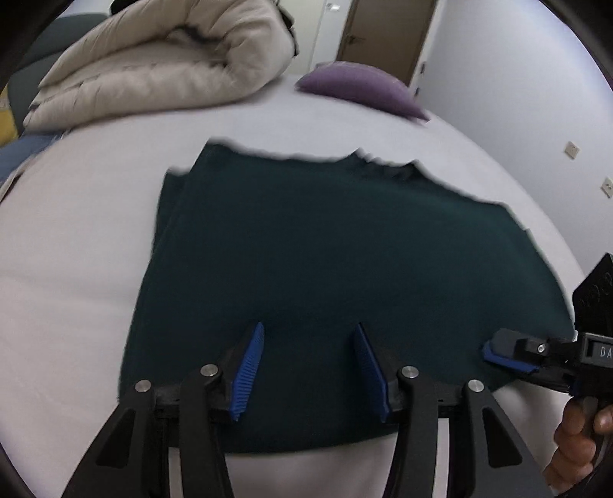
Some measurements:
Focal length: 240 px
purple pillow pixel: <360, 88>
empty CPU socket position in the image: empty CPU socket not visible
